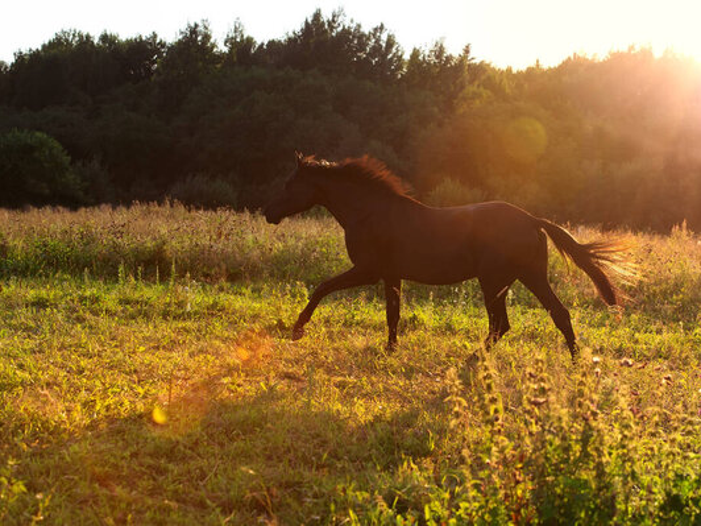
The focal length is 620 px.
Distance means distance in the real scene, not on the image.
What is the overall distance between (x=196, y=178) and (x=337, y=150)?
9108 millimetres

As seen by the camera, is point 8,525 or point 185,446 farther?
point 185,446

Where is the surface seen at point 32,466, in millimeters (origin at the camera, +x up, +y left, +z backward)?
(-1221, 1914, -3772)

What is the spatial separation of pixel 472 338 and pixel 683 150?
112 feet

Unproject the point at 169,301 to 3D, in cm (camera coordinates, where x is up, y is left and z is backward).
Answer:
(-52, 248, -856)

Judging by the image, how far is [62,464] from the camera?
383cm

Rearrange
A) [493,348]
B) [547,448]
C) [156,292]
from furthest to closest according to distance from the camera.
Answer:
[156,292], [493,348], [547,448]

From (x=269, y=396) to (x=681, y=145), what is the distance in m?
38.3

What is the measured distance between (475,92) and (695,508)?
47.9m

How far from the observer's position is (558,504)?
2.91m

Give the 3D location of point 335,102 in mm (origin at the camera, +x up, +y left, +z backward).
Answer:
(11830, 1107, -45686)

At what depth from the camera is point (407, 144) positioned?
139 feet

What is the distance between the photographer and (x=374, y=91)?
151 ft

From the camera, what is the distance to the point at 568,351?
6643 millimetres

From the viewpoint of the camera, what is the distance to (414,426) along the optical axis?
4.68 meters

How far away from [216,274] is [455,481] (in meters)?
7.87

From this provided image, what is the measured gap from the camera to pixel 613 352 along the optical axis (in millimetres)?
7301

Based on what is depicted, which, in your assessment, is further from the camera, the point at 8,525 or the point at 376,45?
the point at 376,45

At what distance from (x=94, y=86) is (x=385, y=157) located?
30.1 metres

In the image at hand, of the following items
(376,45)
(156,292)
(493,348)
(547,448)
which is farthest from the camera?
(376,45)

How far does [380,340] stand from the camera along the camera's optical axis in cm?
727

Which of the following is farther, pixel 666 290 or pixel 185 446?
pixel 666 290

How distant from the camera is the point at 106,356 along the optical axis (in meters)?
6.13
